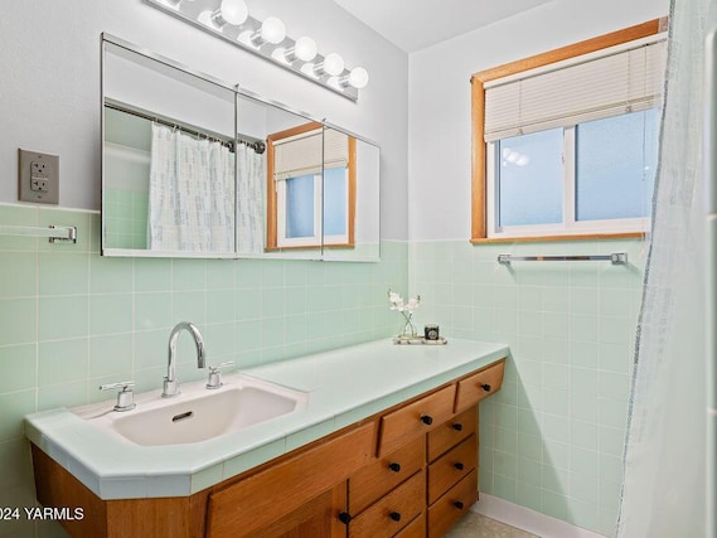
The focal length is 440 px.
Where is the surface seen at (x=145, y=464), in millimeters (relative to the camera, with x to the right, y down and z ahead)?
(-437, 402, 921)

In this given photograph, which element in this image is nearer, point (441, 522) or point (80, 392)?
point (80, 392)

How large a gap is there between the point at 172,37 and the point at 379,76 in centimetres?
118

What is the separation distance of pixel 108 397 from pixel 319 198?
1151mm

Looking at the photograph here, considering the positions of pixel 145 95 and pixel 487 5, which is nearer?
pixel 145 95

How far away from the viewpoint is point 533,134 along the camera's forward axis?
218cm

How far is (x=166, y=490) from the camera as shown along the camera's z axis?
0.90 m

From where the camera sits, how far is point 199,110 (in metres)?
1.59

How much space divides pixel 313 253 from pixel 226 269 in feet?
1.48

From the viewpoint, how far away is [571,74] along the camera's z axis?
2.01 meters

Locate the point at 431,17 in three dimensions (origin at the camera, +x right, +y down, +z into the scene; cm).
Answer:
(37, -127, 221)

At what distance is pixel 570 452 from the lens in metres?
2.00

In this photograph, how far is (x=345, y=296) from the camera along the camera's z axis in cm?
218

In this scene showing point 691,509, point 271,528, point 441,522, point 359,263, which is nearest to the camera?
point 691,509

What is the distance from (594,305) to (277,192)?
147 cm

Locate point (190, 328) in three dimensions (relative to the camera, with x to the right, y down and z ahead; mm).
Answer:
(-502, 178, 1340)

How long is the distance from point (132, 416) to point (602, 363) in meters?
1.83

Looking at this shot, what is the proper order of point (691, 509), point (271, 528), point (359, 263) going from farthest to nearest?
point (359, 263) → point (271, 528) → point (691, 509)

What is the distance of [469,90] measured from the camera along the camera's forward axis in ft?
7.62

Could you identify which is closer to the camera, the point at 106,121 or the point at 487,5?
the point at 106,121

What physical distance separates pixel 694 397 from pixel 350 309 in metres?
1.68

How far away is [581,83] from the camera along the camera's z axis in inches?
78.1

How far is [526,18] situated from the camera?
7.01ft
